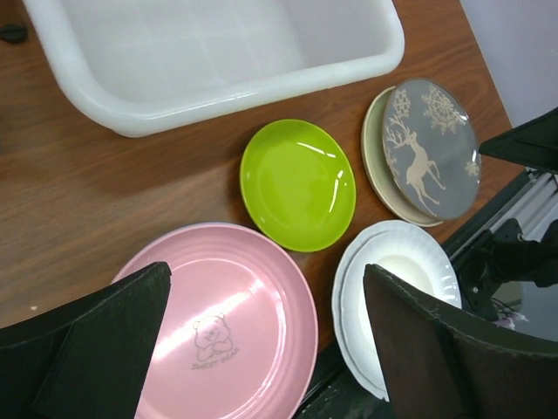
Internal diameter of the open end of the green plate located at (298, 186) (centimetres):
13.8
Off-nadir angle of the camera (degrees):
29
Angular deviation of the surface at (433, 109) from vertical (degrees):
80
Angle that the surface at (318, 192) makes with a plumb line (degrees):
88
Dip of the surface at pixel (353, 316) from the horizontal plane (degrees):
22
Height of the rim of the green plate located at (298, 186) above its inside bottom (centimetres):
1.5
